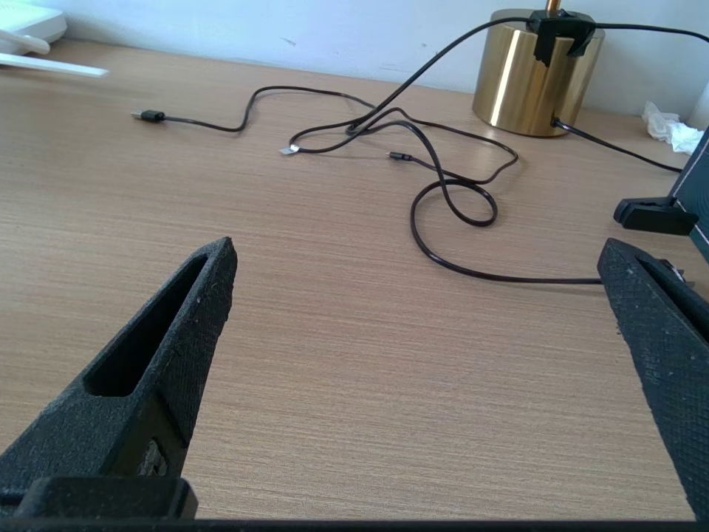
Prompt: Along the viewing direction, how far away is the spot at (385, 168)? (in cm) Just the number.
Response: 43.0

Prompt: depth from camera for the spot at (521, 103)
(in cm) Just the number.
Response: 48.6

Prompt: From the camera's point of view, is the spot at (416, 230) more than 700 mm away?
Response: no

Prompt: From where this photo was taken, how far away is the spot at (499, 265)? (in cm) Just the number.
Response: 33.7

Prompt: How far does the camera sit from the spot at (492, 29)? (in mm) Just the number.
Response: 473

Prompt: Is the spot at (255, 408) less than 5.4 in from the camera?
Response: no

